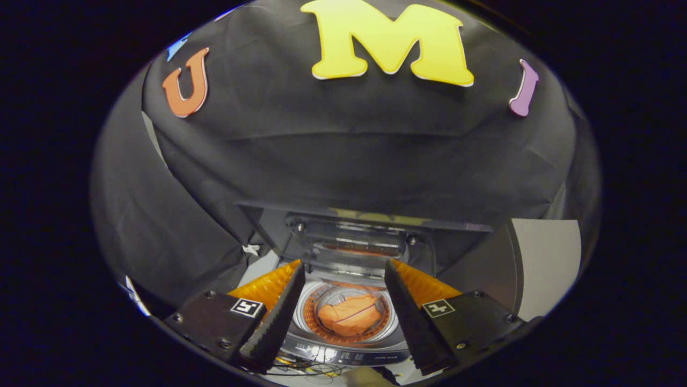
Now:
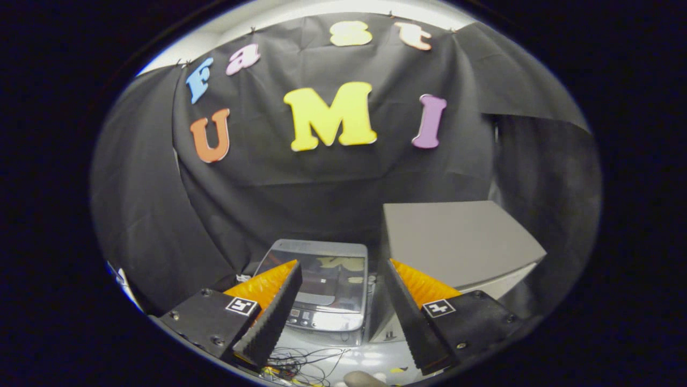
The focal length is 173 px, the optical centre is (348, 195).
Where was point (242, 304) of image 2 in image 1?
on the gripper
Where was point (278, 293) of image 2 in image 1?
on the gripper
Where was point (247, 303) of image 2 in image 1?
on the gripper
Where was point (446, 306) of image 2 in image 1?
on the gripper
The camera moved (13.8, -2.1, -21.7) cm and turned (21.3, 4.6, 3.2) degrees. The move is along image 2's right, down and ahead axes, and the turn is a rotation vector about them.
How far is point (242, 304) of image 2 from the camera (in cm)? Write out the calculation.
Same point in image 1: it moves with the camera, so can't triangulate
Estimated depth ≈ 6.2 cm
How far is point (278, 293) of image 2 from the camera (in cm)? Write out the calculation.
Same point in image 1: it moves with the camera, so can't triangulate
Estimated depth ≈ 9.0 cm
